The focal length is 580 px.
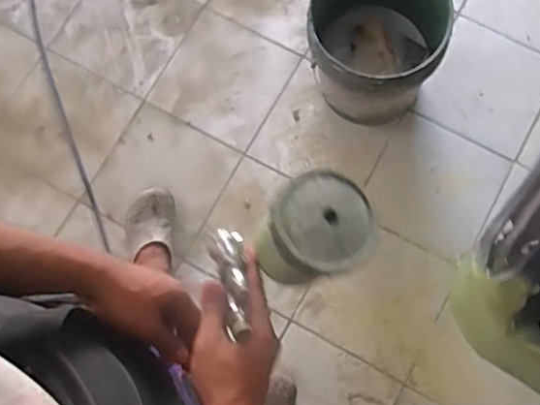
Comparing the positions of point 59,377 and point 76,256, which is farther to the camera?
point 76,256

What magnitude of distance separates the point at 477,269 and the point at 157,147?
992mm

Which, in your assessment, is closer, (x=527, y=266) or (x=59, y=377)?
(x=59, y=377)

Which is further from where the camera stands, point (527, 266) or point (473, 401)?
point (473, 401)

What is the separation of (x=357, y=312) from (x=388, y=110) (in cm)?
47.8

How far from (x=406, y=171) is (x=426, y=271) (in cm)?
25.4

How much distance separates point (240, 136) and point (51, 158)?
472 millimetres

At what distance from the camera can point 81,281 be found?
1.612ft

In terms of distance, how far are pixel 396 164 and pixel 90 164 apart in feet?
2.460

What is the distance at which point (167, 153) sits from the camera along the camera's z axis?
1464 mm

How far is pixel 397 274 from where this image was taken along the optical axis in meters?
1.323

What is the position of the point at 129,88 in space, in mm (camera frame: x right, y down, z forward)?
(-348, -285, 1484)

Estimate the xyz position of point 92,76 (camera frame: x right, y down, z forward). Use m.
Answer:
(-0.445, -0.320, 1.507)

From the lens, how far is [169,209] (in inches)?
52.05

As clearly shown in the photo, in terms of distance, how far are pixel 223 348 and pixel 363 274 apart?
0.887 m

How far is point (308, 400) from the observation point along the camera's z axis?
1302mm

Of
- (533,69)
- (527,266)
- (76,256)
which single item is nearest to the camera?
(76,256)

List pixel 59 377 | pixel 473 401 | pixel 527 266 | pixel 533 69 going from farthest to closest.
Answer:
pixel 533 69 > pixel 473 401 > pixel 527 266 > pixel 59 377

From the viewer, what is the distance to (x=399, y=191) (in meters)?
1.387

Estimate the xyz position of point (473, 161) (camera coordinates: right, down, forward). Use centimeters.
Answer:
(50.1, -10.1, 138.5)

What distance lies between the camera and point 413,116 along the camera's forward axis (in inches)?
56.11

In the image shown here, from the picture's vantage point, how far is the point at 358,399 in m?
1.294

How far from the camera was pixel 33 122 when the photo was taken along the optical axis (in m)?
1.508
